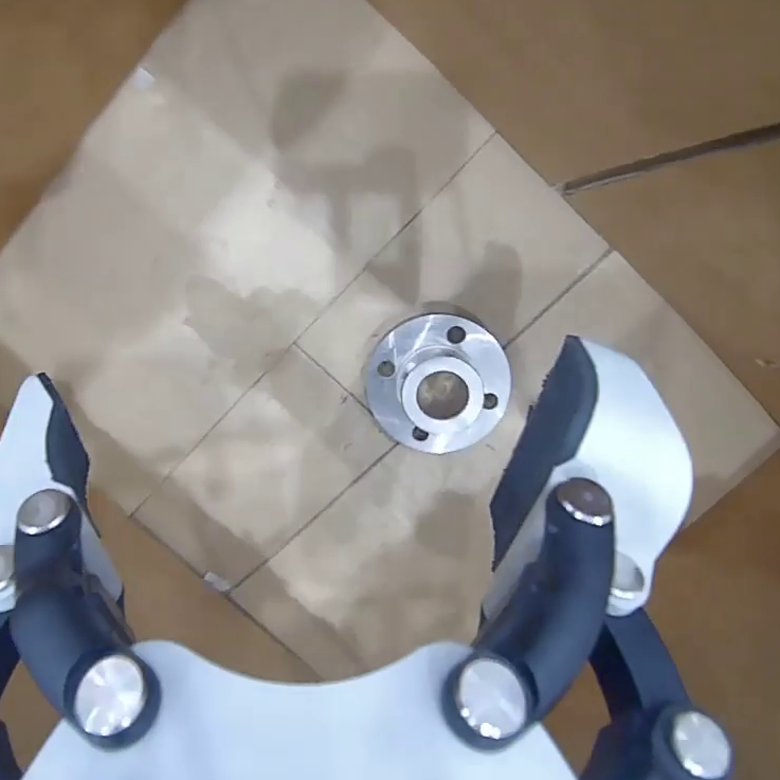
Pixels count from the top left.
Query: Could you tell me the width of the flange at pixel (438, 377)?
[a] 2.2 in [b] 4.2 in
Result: [a] 2.2 in
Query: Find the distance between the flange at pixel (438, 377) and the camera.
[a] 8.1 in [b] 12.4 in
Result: [a] 8.1 in
